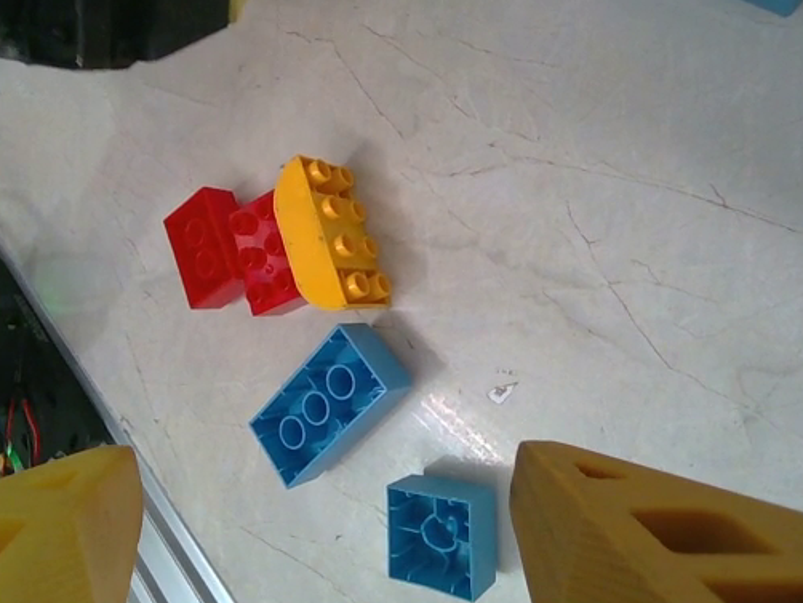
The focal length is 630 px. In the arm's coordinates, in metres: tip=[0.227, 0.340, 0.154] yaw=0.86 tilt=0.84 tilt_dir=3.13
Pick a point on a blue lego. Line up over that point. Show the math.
Blue lego: at (351, 383)
Spot straight below the gripper: (573, 396)
Error right in the image ~ -0.081 m
Error up in the image ~ 0.003 m
Image right, in the arm's axes = (cos(yaw), sin(yaw)) = (cos(0.86), sin(0.86)) = (0.652, 0.758)
Image up, in the arm's axes = (-sin(yaw), cos(yaw)) = (-0.758, 0.652)
Move = error right * image right + error up * image up = -0.081 * (0.652, 0.758) + 0.003 * (-0.758, 0.652) = (-0.055, -0.059) m
New position = tip + move = (0.227, 0.340) + (-0.055, -0.059) = (0.172, 0.281) m
Distance to move = sqrt((-0.055)**2 + (-0.059)**2) = 0.081 m
Already lined up (within 0.02 m)? 0.081 >= 0.02, so no
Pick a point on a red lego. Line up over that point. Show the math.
Red lego: at (199, 232)
Spot straight below the gripper: (573, 396)
Error right in the image ~ -0.155 m
Error up in the image ~ 0.068 m
Image right, in the arm's axes = (cos(yaw), sin(yaw)) = (cos(0.86), sin(0.86)) = (0.652, 0.758)
Image up, in the arm's axes = (-sin(yaw), cos(yaw)) = (-0.758, 0.652)
Move = error right * image right + error up * image up = -0.155 * (0.652, 0.758) + 0.068 * (-0.758, 0.652) = (-0.153, -0.073) m
New position = tip + move = (0.227, 0.340) + (-0.153, -0.073) = (0.074, 0.267) m
Distance to move = sqrt((-0.153)**2 + (-0.073)**2) = 0.170 m
Already lined up (within 0.02 m)? 0.170 >= 0.02, so no
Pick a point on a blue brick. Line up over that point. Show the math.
Blue brick: at (440, 519)
Spot straight below the gripper: (573, 396)
Error right in the image ~ -0.044 m
Error up in the image ~ -0.041 m
Image right, in the arm's axes = (cos(yaw), sin(yaw)) = (cos(0.86), sin(0.86)) = (0.652, 0.758)
Image up, in the arm's axes = (-sin(yaw), cos(yaw)) = (-0.758, 0.652)
Move = error right * image right + error up * image up = -0.044 * (0.652, 0.758) + (-0.041) * (-0.758, 0.652) = (0.002, -0.060) m
New position = tip + move = (0.227, 0.340) + (0.002, -0.060) = (0.229, 0.280) m
Distance to move = sqrt(0.002**2 + (-0.060)**2) = 0.060 m
Already lined up (within 0.02 m)? 0.060 >= 0.02, so no
